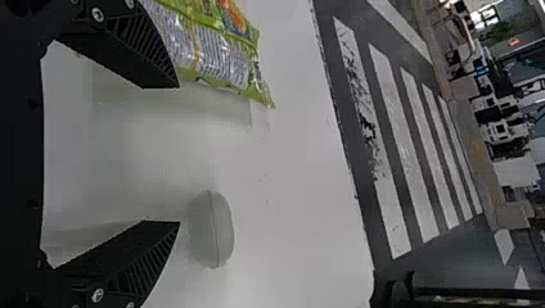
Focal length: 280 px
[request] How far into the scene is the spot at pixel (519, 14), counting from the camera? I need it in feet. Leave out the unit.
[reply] 36.0
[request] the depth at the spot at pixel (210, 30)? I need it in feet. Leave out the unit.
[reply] 1.0
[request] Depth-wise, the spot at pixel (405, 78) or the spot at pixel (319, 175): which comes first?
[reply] spot at pixel (319, 175)
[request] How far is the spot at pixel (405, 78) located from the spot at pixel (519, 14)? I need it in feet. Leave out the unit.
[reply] 37.4
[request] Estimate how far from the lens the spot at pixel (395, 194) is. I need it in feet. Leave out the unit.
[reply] 8.3
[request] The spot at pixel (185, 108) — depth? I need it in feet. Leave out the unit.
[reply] 1.1
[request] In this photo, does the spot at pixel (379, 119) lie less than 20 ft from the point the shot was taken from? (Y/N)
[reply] Y
